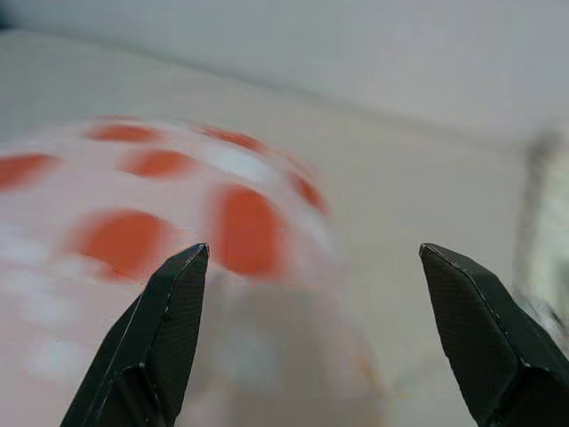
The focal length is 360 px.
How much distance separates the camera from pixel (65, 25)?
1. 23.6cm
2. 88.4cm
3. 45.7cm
2
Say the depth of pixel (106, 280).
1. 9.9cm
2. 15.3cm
2
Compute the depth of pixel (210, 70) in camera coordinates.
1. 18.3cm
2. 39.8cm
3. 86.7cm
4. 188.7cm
3
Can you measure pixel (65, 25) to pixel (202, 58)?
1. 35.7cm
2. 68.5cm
1
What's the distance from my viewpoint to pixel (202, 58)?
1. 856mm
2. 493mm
1
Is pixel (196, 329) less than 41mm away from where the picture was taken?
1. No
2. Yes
1
